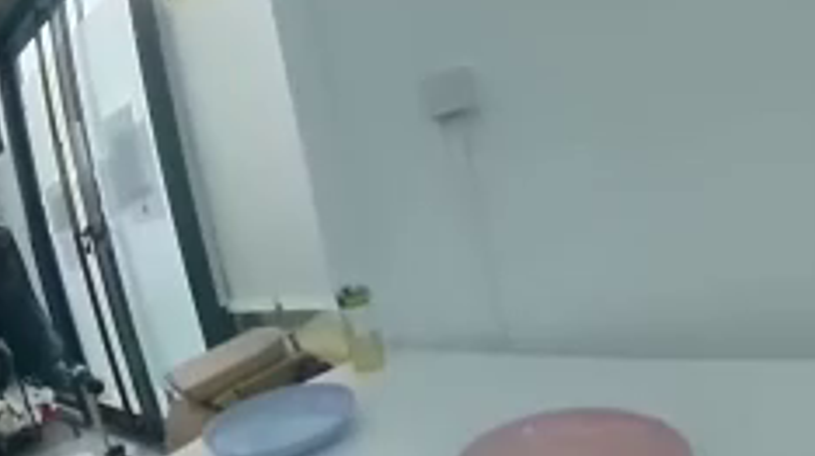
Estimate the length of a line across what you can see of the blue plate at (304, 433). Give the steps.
True size ≈ 23.0 cm
Opposite edges: (213, 449), (352, 402)
Apparent size = sqrt((352 - 213)^2 + (449 - 402)^2) = 147 px
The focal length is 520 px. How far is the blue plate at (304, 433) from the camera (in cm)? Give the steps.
Depth = focal length * true size / apparent size = 520 * 23.0 / 147 = 81.4 cm
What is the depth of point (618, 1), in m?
0.754
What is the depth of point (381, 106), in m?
1.046
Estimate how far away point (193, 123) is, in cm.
192.2
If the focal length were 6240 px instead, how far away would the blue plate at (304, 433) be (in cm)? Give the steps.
Depth = focal length * true size / apparent size = 6240 * 23.0 / 147 = 976.3 cm
